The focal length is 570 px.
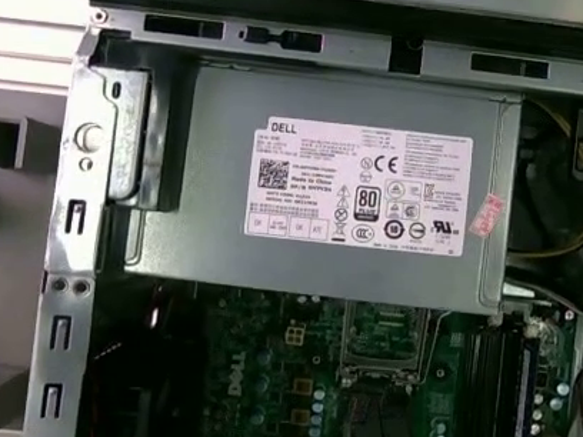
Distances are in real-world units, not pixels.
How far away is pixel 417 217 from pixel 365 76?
54 millimetres

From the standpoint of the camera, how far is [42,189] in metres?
0.366

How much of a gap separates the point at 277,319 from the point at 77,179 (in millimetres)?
180

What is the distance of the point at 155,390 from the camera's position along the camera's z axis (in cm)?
20.9

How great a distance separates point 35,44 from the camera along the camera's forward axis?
1.228 ft

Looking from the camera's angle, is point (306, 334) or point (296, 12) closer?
point (296, 12)

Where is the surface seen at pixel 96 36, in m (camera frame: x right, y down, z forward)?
(-0.066, -0.062, 0.197)

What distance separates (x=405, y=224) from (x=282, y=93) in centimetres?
6.4

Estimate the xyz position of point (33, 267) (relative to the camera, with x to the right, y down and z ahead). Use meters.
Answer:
(-0.159, 0.030, 0.367)

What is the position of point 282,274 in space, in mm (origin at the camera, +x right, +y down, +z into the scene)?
(-3, 20, 202)

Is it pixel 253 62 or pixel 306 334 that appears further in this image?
pixel 306 334

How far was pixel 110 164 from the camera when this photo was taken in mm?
193

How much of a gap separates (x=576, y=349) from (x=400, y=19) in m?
0.256

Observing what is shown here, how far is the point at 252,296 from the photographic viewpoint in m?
0.347

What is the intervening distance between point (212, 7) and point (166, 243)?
83 mm

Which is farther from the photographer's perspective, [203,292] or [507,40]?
[203,292]

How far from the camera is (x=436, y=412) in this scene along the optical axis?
33.8 cm

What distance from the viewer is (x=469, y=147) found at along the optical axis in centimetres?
19.7

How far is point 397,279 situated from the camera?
19.9 centimetres

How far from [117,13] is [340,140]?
0.287 feet

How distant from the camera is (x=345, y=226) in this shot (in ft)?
0.657
